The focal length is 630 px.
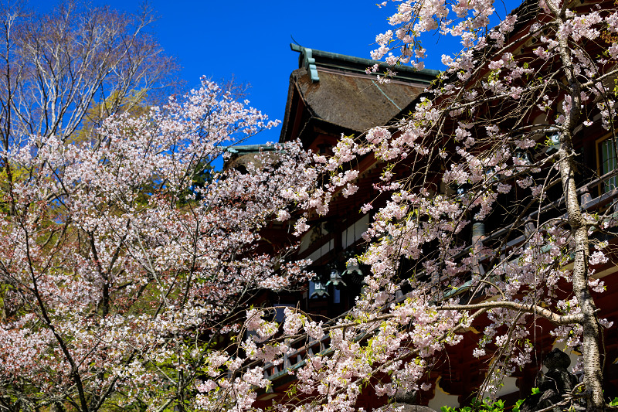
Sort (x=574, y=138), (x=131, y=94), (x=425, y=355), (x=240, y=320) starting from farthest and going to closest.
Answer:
1. (x=131, y=94)
2. (x=240, y=320)
3. (x=574, y=138)
4. (x=425, y=355)

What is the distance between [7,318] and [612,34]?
1364cm

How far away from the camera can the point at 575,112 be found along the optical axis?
4969mm

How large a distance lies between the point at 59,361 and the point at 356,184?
6.76 metres

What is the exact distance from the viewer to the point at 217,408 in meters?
5.24

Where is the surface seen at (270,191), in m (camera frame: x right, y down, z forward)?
(-0.97, -0.37, 15.84)

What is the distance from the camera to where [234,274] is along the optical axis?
14617mm

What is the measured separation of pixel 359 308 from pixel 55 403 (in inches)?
328

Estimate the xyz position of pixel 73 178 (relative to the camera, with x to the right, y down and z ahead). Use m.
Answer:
(-5.51, -0.65, 14.67)

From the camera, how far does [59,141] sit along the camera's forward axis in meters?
15.3

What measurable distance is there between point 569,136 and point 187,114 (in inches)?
446

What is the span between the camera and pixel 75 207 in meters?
13.9

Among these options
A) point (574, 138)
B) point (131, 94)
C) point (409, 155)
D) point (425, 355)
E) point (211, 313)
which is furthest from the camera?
point (131, 94)

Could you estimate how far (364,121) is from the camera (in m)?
14.8

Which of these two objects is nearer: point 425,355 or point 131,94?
point 425,355

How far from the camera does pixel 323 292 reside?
13430 millimetres

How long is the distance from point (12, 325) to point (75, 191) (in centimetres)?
343

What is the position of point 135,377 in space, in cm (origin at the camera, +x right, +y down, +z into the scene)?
(-291, 288, 1051)

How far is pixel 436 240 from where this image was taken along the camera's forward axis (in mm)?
9836

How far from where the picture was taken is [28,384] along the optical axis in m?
12.2

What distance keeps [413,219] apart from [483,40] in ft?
5.90

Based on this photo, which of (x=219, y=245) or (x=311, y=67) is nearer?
(x=219, y=245)

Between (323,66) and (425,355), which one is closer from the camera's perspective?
(425,355)
